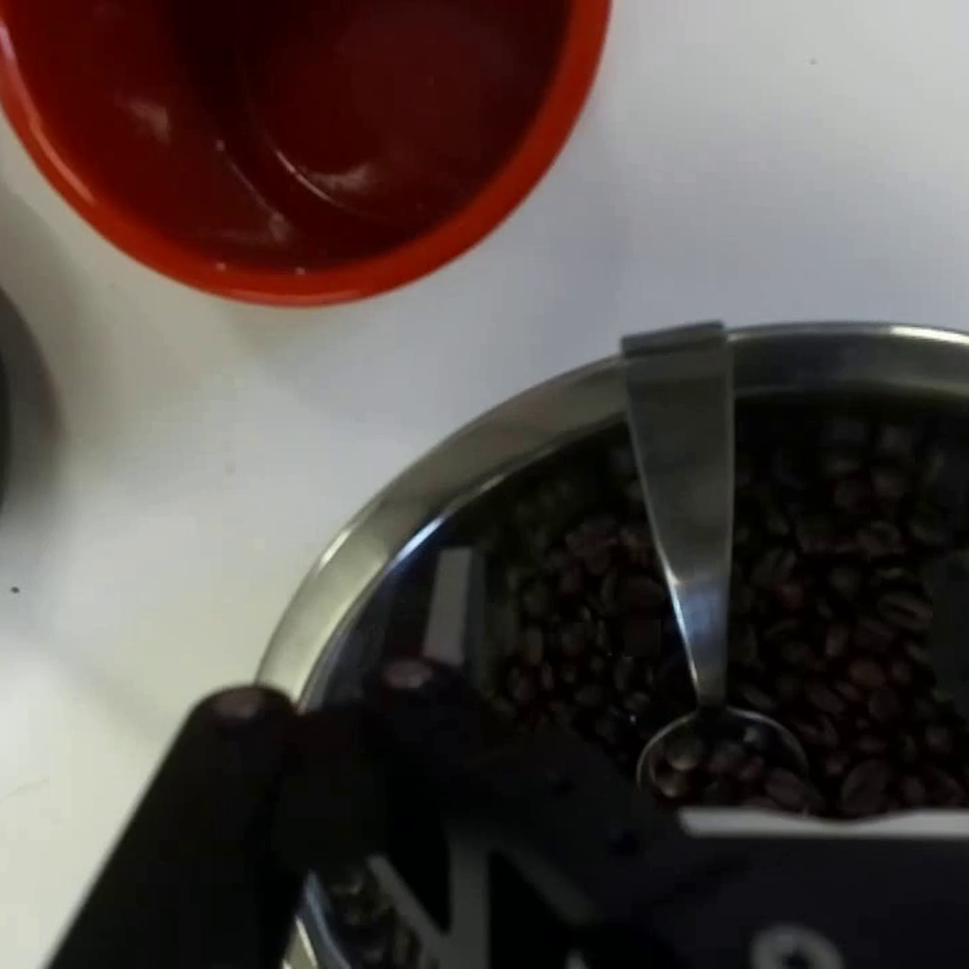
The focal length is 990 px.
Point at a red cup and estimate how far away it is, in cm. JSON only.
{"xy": [292, 143], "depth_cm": 21.7}
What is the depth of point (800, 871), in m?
0.085
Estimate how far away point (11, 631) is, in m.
0.267
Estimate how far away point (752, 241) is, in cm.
21.5
